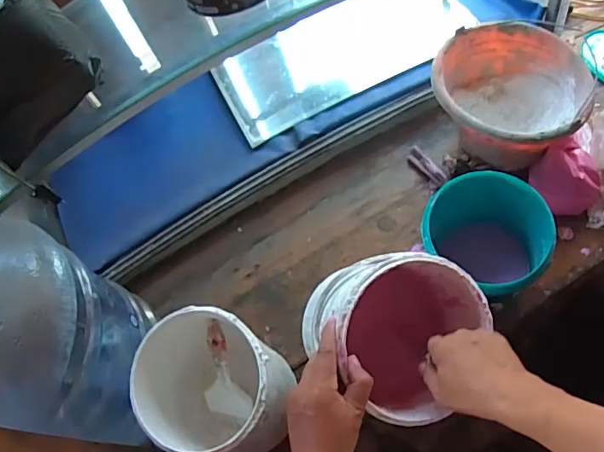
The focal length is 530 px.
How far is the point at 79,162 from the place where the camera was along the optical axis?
3.008ft

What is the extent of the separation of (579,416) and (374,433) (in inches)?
43.10

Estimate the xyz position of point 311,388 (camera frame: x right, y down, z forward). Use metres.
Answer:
(0.007, 0.154, 0.483)

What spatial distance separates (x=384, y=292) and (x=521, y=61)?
17.85 inches

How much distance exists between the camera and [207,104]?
96.2cm

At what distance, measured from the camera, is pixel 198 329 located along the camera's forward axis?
2.560ft

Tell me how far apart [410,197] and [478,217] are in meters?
0.162

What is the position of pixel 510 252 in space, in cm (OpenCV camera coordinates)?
(30.1, 3.5, 72.1)

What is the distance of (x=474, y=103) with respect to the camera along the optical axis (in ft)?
2.622

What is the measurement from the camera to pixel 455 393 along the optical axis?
1.515 ft

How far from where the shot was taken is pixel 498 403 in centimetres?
41.8

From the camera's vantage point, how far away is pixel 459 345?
1.558ft

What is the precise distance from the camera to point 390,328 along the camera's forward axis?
0.722 metres

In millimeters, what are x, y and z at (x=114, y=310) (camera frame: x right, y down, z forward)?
(-241, 100, 635)

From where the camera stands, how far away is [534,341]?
1.188 metres

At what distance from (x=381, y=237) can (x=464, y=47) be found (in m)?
0.342
